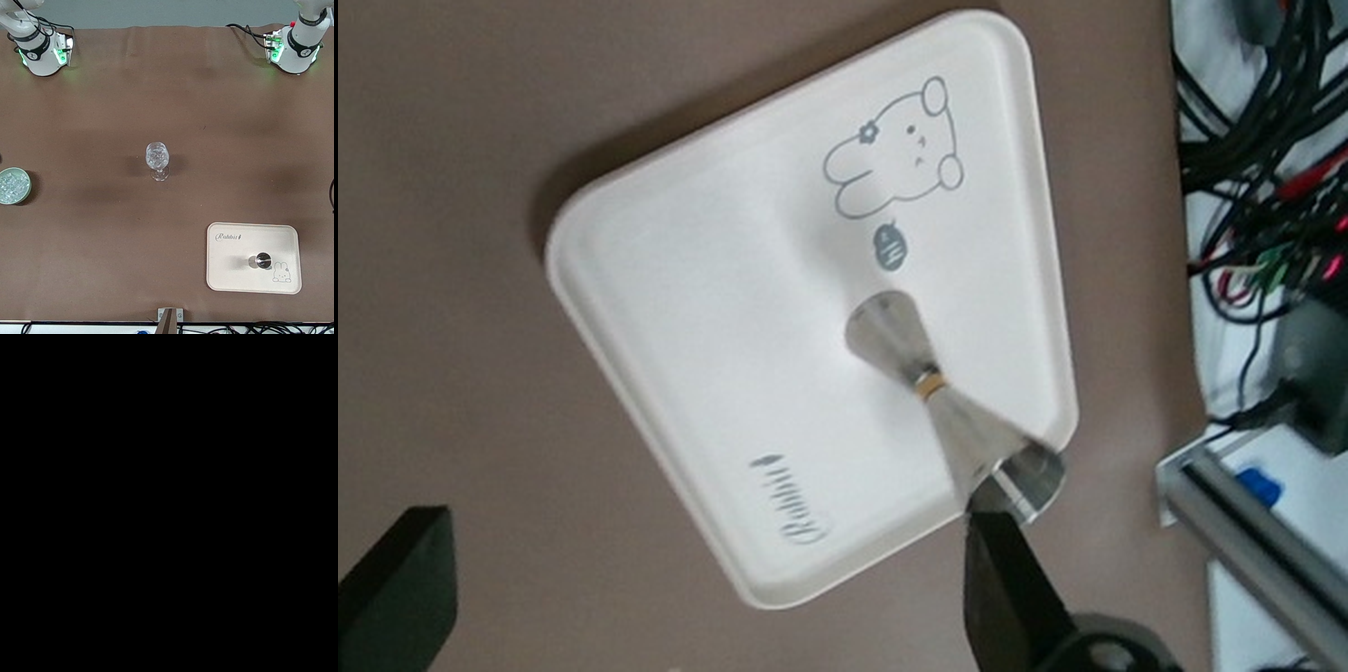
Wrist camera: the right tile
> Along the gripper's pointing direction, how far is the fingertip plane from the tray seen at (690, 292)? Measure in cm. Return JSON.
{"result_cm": 21.5}
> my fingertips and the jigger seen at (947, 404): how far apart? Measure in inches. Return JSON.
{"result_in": 9.0}
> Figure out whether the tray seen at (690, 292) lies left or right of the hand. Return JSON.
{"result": "left"}
